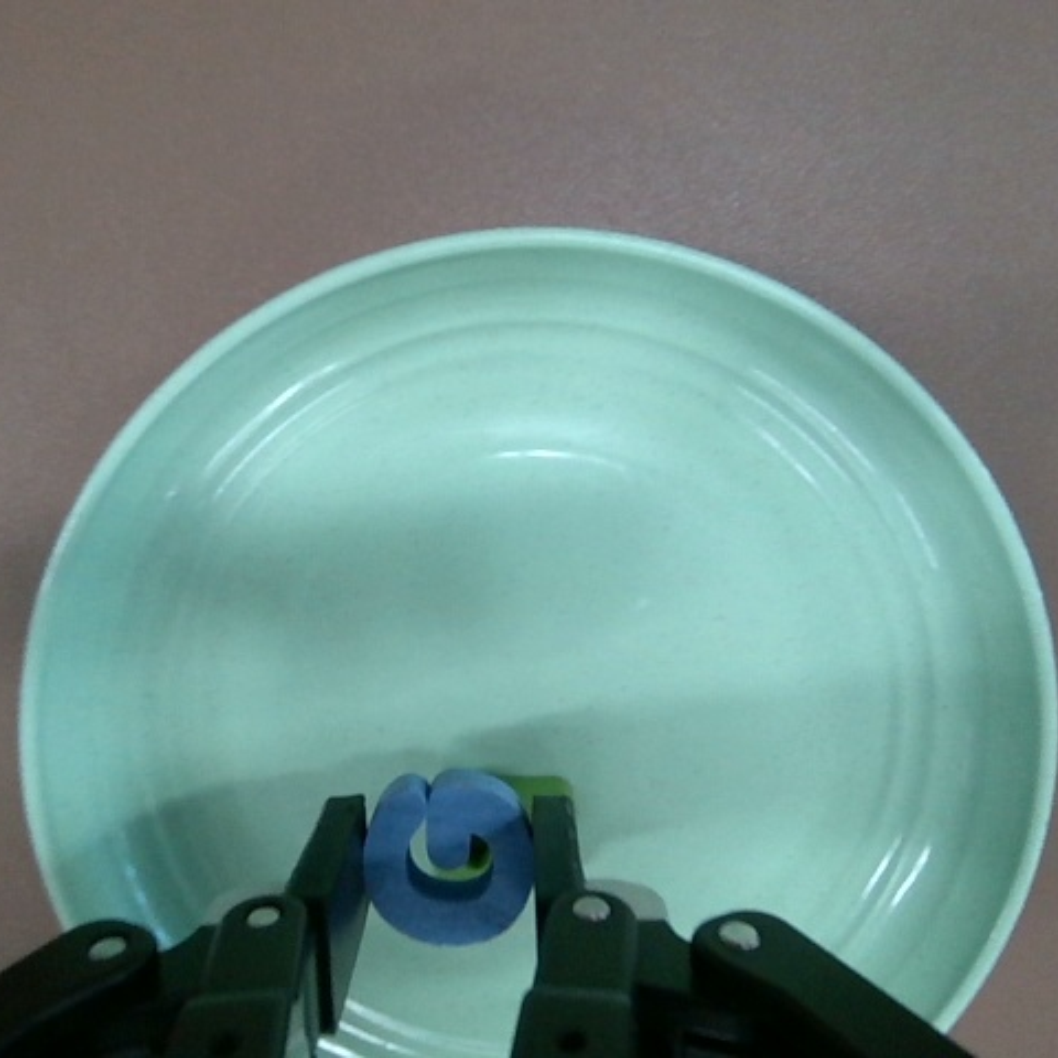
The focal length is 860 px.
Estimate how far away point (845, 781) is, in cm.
18.1
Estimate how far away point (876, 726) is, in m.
0.179
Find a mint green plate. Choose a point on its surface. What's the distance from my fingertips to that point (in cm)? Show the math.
Where the fingertips would meet: pixel (447, 843), depth ≈ 16.4 cm
Mint green plate: pixel (574, 505), depth ≈ 17.6 cm
Forward = object depth - fingertip depth = 17.6 - 16.4 = 1.2 cm
Right of the fingertips ≈ 2.5 cm
Down from the fingertips ≈ -6.5 cm
Straight-line distance = √(forward² + right² + down²) = √(1.2² + 2.5² + (-6.5)²) = 7.1 cm
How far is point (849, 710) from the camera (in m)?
0.179
